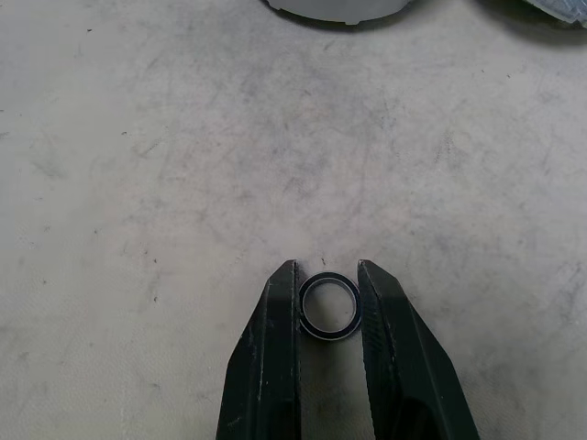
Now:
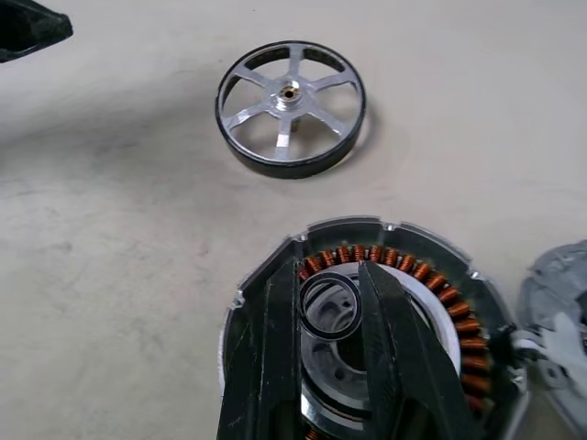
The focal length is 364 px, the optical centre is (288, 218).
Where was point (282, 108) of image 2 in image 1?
out of view
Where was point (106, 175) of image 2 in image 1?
out of view
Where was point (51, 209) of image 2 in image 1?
out of view
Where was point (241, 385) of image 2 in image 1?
on the gripper
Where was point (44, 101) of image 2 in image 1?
out of view
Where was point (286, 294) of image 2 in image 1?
on the gripper
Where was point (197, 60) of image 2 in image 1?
out of view
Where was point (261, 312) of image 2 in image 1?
on the gripper
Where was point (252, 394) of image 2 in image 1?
on the gripper
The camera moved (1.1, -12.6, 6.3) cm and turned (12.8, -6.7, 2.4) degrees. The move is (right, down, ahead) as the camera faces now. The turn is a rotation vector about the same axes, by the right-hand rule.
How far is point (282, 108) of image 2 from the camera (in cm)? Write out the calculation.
In image 1: out of view, so can't triangulate
Depth by eye ≈ 17.9 cm
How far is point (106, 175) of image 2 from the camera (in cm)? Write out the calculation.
In image 1: out of view, so can't triangulate
Depth by eye ≈ 19.8 cm
